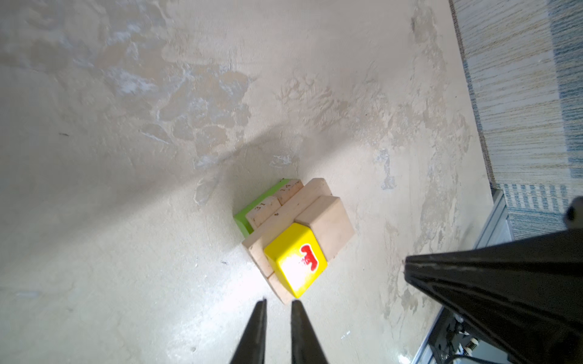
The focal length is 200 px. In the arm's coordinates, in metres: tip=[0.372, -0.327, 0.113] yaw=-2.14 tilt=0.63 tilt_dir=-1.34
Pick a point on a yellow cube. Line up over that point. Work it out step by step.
Yellow cube: at (294, 254)
Going straight down, the gripper lands at: (247, 257)
Offset right in the image ≈ 0.023 m
Offset up in the image ≈ 0.005 m
Image right, in the arm's axes = (cos(yaw), sin(yaw)) = (cos(-2.14), sin(-2.14)) = (-0.539, -0.842)
Image up, in the arm's axes = (-sin(yaw), cos(yaw)) = (0.842, -0.539)
Move = offset right · image right + offset up · image up = 0.023 · (-0.539, -0.842) + 0.005 · (0.842, -0.539) = (-0.008, -0.022) m
Target = tip + move = (0.372, -0.327) + (-0.008, -0.022) = (0.364, -0.349) m
Length of the move = √((-0.008)² + (-0.022)²) = 0.023 m
Lined up already (within 0.02 m)? 0.023 ≥ 0.02, so no
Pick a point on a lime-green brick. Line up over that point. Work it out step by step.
Lime-green brick: at (241, 224)
Going straight down, the gripper lands at: (247, 257)
Offset right in the image ≈ 0.006 m (measured parallel to the ground, though from here the point appears left of the landing spot)
Offset up in the image ≈ 0.012 m
Image right, in the arm's axes = (cos(yaw), sin(yaw)) = (cos(-2.14), sin(-2.14)) = (-0.539, -0.842)
Image up, in the arm's axes = (-sin(yaw), cos(yaw)) = (0.842, -0.539)
Move = offset right · image right + offset up · image up = 0.006 · (-0.539, -0.842) + 0.012 · (0.842, -0.539) = (0.007, -0.012) m
Target = tip + move = (0.372, -0.327) + (0.007, -0.012) = (0.379, -0.339) m
Length of the move = √(0.007² + (-0.012)²) = 0.014 m
Lined up already (within 0.02 m)? 0.014 < 0.02, so yes
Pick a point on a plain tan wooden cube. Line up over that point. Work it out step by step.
Plain tan wooden cube: at (325, 216)
Going straight down, the gripper lands at: (247, 257)
Offset right in the image ≈ 0.046 m
Offset up in the image ≈ 0.024 m
Image right, in the arm's axes = (cos(yaw), sin(yaw)) = (cos(-2.14), sin(-2.14)) = (-0.539, -0.842)
Image up, in the arm's axes = (-sin(yaw), cos(yaw)) = (0.842, -0.539)
Move = offset right · image right + offset up · image up = 0.046 · (-0.539, -0.842) + 0.024 · (0.842, -0.539) = (-0.005, -0.052) m
Target = tip + move = (0.372, -0.327) + (-0.005, -0.052) = (0.367, -0.379) m
Length of the move = √((-0.005)² + (-0.052)²) = 0.052 m
Lined up already (within 0.02 m)? 0.052 ≥ 0.02, so no
